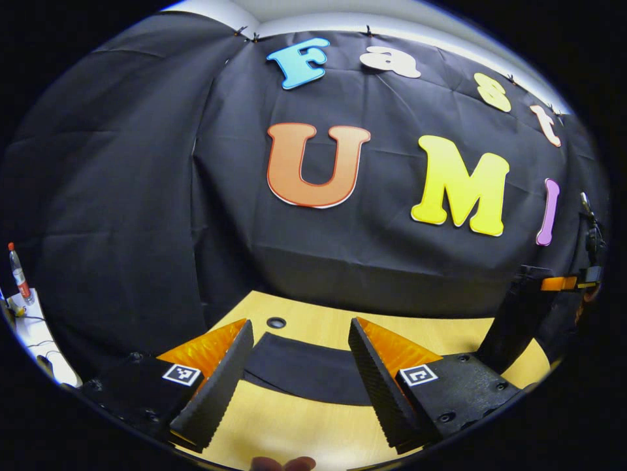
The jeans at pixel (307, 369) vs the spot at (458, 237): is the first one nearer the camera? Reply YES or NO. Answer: YES
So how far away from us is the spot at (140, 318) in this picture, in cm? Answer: 47.7
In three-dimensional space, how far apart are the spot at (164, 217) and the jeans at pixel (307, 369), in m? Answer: 0.637
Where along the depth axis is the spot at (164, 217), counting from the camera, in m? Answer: 0.551
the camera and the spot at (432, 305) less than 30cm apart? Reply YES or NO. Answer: NO
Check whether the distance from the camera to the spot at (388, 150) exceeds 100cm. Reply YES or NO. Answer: NO
